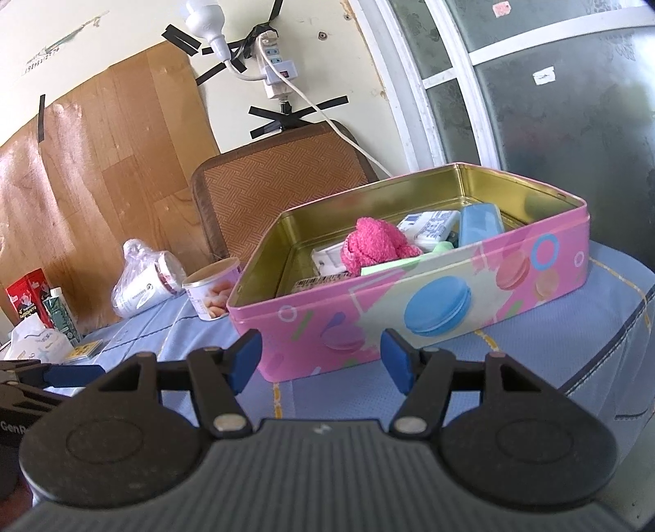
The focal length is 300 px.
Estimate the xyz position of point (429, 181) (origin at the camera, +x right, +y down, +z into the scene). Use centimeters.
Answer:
(17.4, -12.8, 45.0)

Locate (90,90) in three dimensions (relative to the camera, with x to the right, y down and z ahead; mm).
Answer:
(-512, -385, 455)

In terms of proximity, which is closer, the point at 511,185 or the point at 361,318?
the point at 361,318

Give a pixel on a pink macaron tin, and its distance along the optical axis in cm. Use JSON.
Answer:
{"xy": [409, 310], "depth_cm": 19.2}

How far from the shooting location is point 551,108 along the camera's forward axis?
284 millimetres

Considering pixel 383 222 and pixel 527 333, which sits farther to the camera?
pixel 383 222

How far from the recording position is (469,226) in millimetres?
276

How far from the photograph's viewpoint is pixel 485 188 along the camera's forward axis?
1.223ft

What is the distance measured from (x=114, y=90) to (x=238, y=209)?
1.345ft

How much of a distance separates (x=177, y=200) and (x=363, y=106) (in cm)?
46.5

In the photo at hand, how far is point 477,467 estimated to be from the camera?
0.130 ft

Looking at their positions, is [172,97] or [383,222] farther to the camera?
[172,97]

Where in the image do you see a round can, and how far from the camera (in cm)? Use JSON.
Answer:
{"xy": [211, 295], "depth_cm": 35.6}

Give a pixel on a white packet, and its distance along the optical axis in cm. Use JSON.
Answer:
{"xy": [430, 223], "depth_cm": 33.4}

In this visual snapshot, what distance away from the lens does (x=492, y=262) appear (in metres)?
0.18

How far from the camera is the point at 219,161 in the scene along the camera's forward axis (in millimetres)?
572

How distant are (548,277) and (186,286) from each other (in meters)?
0.38

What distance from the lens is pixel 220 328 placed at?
33.4cm

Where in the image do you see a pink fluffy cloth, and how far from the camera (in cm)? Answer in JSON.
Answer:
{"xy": [378, 245], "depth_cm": 26.8}

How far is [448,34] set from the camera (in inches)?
14.54

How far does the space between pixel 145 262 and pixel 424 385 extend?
57.9 centimetres
